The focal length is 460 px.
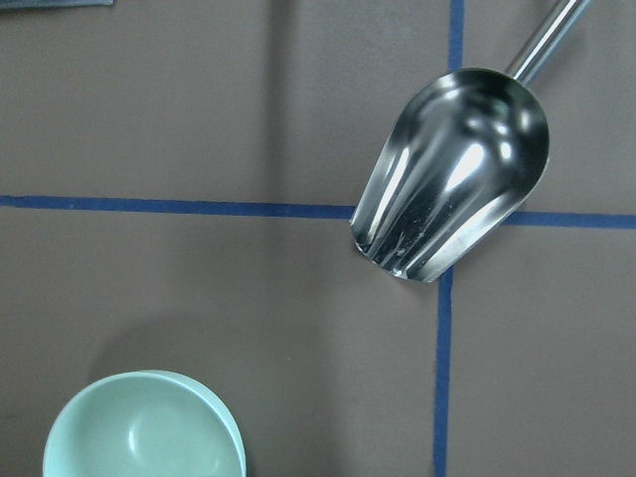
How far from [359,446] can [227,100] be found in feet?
0.907

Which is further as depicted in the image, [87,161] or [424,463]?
[87,161]

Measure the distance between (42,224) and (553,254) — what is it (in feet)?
1.269

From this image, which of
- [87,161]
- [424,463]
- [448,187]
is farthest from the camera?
[87,161]

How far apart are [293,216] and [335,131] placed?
0.229 feet

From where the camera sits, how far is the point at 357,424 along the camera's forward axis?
339 millimetres

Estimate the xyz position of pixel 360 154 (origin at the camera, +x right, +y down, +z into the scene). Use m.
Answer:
(0.030, -0.061, 0.339)

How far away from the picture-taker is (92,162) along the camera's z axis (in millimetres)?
358

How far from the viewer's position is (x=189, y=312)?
35.2cm

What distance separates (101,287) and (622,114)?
0.404m

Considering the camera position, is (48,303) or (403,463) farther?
(48,303)

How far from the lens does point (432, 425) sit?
0.334 m

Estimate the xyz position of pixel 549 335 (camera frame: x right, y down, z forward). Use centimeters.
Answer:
(16.3, 7.0, 32.6)

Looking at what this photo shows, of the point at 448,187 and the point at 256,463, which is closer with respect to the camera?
the point at 448,187

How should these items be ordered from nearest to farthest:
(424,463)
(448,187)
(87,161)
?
(448,187) < (424,463) < (87,161)

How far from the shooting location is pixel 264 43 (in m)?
0.345

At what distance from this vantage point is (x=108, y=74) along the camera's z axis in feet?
1.170

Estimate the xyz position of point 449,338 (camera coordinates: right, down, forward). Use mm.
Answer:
(94, 73, 333)

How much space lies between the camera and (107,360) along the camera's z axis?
0.360 meters

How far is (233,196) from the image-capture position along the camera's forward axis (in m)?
0.348

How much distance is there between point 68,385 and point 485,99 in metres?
0.374

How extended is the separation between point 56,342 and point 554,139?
15.97 inches

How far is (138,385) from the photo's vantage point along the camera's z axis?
1.070ft
